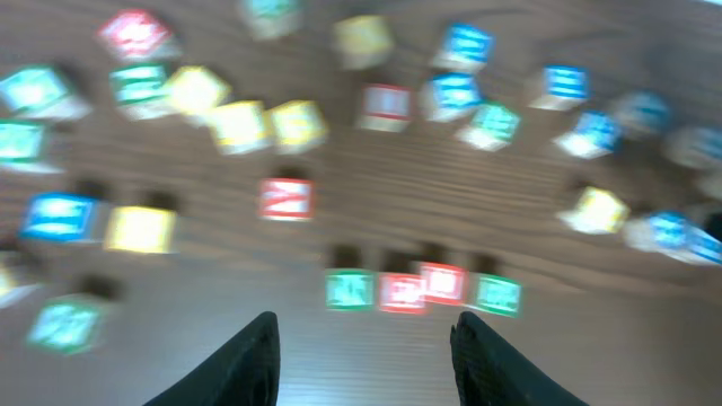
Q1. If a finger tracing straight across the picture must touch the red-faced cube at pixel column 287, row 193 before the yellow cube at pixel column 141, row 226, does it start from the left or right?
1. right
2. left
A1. 1

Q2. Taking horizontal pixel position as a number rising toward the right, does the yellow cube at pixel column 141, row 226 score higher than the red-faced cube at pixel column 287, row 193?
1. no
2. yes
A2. 1

